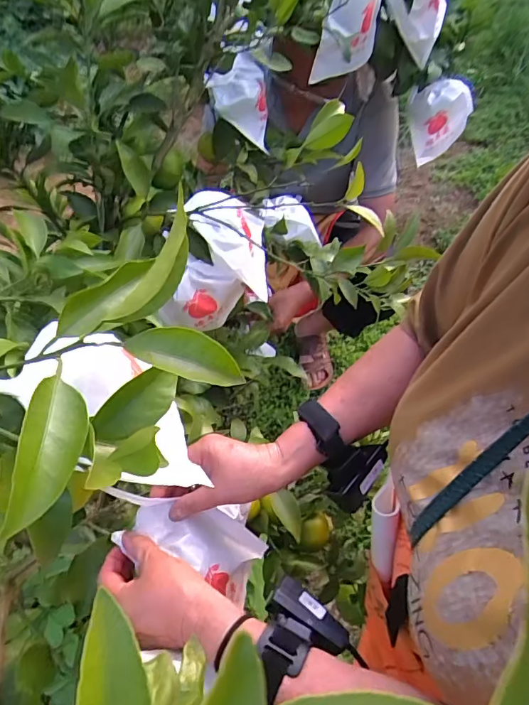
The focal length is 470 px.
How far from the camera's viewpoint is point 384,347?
47.1cm

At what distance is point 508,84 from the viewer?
2301 mm

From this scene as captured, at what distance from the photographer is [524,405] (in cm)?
26.7

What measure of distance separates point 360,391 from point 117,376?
25.2 centimetres

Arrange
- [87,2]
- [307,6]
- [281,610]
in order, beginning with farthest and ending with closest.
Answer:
[307,6]
[87,2]
[281,610]

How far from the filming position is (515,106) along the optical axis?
2.208 meters

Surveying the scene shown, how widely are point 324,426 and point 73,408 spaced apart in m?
0.267

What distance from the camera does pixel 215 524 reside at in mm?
484

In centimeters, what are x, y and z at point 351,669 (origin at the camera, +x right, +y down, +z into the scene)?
(6.2, 22.6, 33.6)

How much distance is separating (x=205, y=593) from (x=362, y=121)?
96.6 cm

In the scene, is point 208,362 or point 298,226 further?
point 298,226

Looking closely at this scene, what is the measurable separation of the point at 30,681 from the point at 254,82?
2.441 ft

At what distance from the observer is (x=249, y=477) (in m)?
0.434

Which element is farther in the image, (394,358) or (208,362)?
(394,358)

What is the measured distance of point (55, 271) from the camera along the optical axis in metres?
0.449

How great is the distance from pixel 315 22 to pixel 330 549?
0.755 meters

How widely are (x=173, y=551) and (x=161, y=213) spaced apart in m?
0.408

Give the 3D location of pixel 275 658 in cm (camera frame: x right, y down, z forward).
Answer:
(0.8, 21.8, 33.6)

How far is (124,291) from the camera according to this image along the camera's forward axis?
0.284 metres

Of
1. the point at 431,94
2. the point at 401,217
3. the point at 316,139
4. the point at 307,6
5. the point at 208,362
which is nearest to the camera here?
the point at 208,362

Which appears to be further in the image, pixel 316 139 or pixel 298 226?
pixel 298 226

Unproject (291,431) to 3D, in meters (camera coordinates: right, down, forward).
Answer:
(0.027, 0.077, 0.460)

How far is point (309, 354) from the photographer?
4.640 ft
